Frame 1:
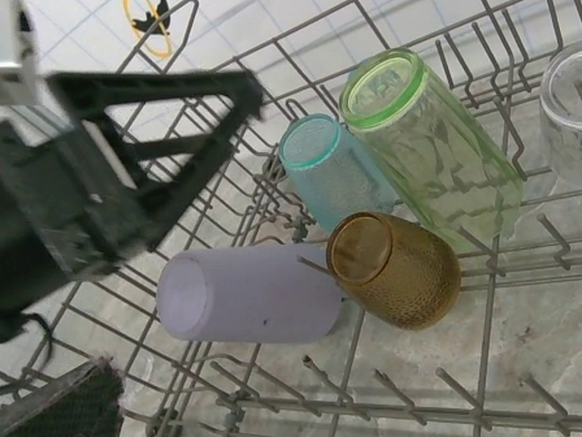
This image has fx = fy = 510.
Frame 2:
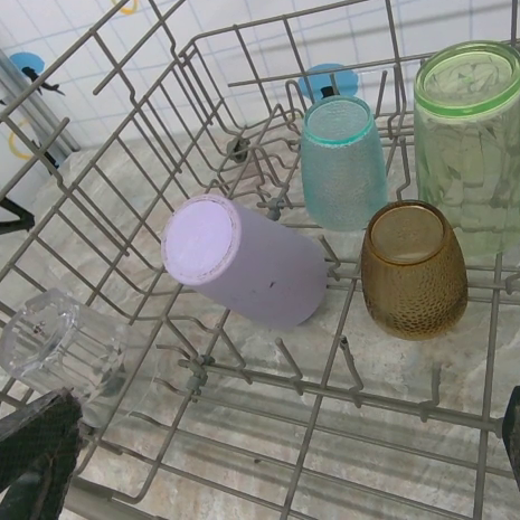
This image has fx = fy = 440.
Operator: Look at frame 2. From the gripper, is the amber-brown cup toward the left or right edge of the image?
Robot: right
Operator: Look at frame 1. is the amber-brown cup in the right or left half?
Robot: right
